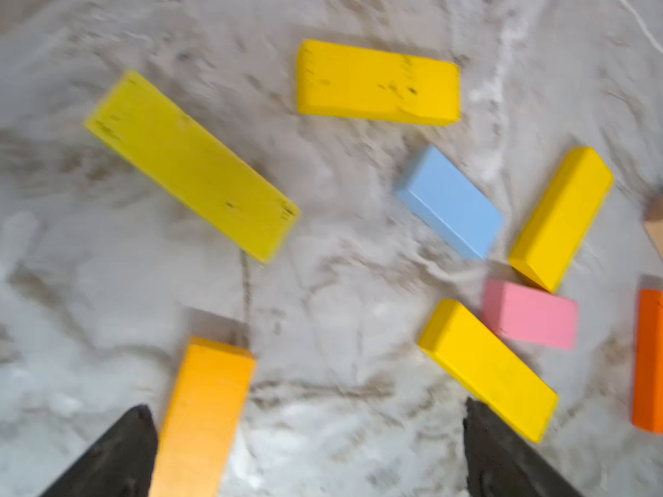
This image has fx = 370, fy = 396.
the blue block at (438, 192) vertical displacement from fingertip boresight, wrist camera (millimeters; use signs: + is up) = +6
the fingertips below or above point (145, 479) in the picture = above
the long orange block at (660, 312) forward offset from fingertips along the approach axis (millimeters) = 139
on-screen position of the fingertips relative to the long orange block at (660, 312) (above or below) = below
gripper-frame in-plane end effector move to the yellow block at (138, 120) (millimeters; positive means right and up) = [-70, +50]
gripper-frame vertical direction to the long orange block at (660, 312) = down
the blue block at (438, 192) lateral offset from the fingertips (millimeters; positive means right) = +70
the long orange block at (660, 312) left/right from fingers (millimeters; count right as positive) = +244
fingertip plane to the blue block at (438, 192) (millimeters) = 122
